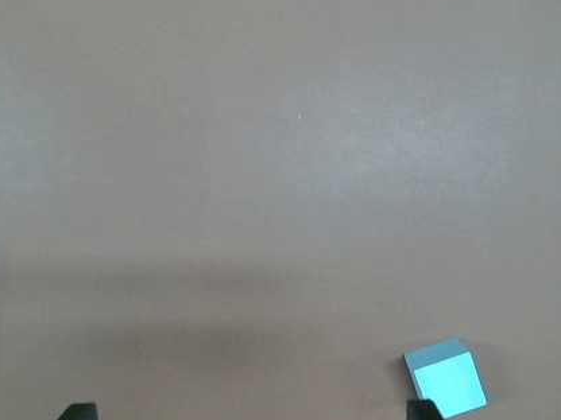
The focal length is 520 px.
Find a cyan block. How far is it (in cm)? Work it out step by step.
Pixel: (443, 370)
Opposite edges: (434, 345), (458, 413)
Span in pixels = √((458 − 434)² + (413 − 345)²) = 72 px
True span ≈ 7.3 cm
Distance = focal length × true span ÷ span in pixels = 520 × 7.3 ÷ 72 = 52.7 cm
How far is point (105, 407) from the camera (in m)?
0.607
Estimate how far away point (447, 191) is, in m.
0.582
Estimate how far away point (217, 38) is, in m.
0.584
